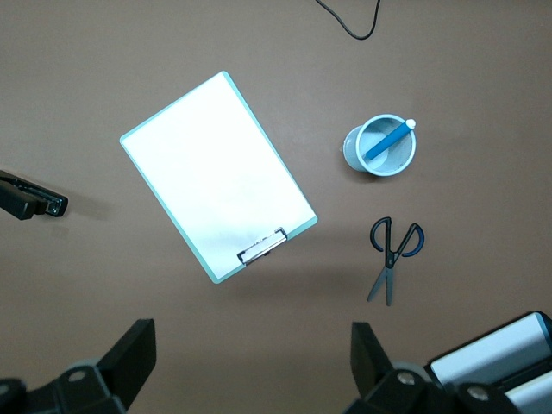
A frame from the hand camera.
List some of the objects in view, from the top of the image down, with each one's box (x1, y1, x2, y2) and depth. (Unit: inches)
- light blue clipboard: [120, 72, 317, 283]; 23.0 in
- light blue cup: [343, 114, 417, 176]; 21.1 in
- blue marker: [364, 119, 416, 160]; 18.5 in
- black stapler: [0, 170, 68, 220]; 19.9 in

